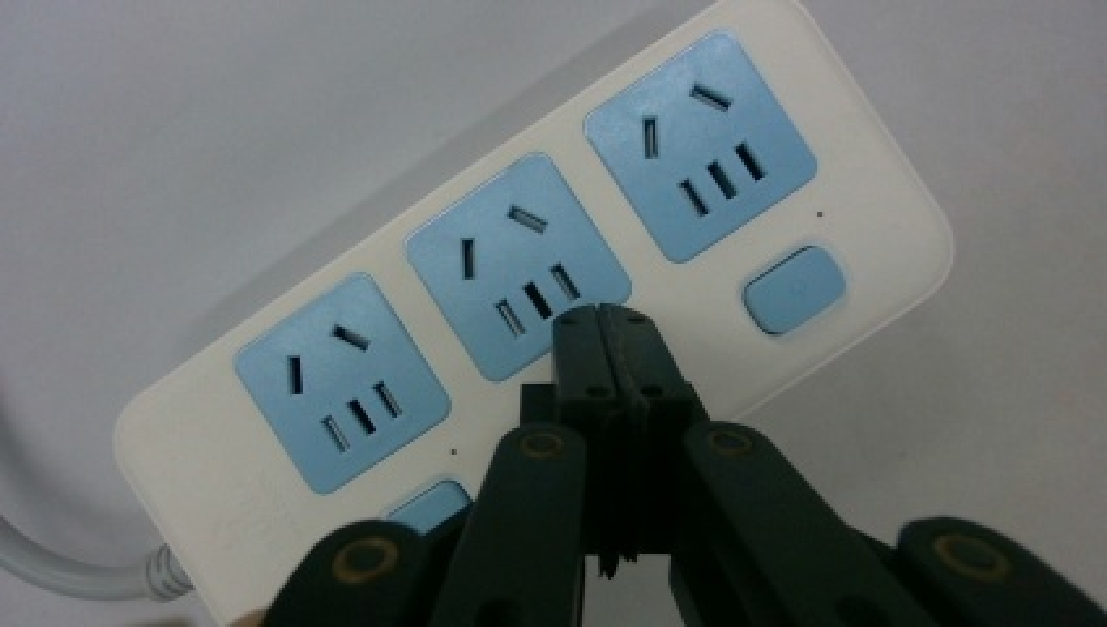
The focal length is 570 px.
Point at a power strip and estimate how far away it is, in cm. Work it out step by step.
Pixel: (708, 199)
Edges: (186, 563), (874, 116)
Size in pixels = sqrt((874 - 186)^2 + (563 - 116)^2) = 820 px
Physical size: about 16.3 cm
Depth = focal length * physical size / size in pixels = 570 * 16.3 / 820 = 11.3 cm
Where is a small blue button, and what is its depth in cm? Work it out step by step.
Pixel: (800, 286)
Edges: (753, 318), (834, 264)
Size in pixels = sqrt((834 - 753)^2 + (318 - 264)^2) = 97 px
Physical size: about 1.8 cm
Depth = focal length * physical size / size in pixels = 570 * 1.8 / 97 = 10.6 cm
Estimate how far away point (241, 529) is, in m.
0.11
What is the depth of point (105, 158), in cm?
14.6
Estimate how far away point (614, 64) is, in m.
0.14
